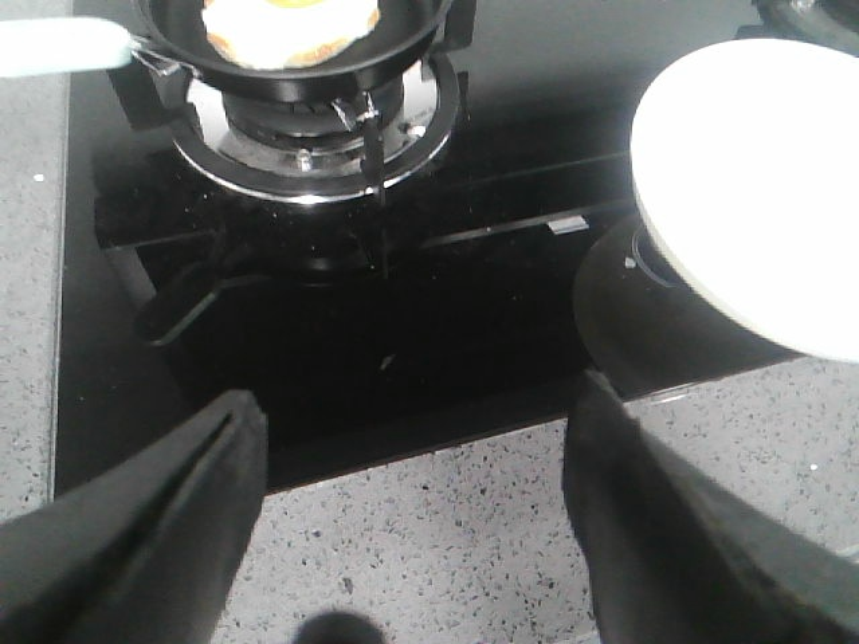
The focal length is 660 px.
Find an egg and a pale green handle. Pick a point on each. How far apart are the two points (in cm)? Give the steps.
Egg: pixel (261, 34), depth ≈ 33.7 cm
Pale green handle: pixel (51, 46), depth ≈ 26.8 cm
Offset across the image ≈ 7.4 cm
Depth offset = 33.7 − 26.8 = 6.9 cm
Distance = √(offset across the image² + depth offset²) = √(7.4² + 6.9²) = 10.1 cm
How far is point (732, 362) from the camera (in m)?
0.314
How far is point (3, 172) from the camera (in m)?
0.375
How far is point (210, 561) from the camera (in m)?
0.091
